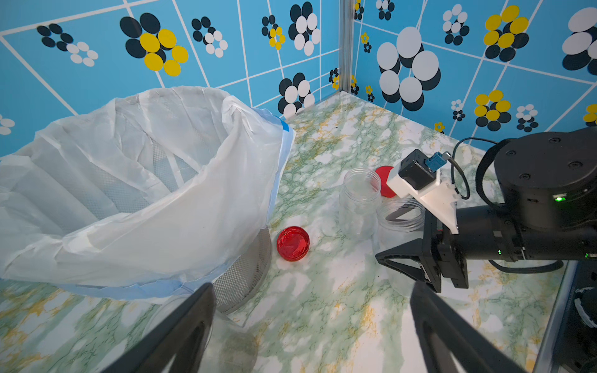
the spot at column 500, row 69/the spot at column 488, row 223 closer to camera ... the spot at column 488, row 223
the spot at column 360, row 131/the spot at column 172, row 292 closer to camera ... the spot at column 172, row 292
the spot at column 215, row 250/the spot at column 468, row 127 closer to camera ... the spot at column 215, row 250
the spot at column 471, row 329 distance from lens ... 2.6 inches
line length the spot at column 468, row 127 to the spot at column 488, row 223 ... 20.2 inches
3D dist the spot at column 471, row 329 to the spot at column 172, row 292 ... 9.4 inches
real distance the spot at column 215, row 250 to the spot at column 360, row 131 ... 21.5 inches
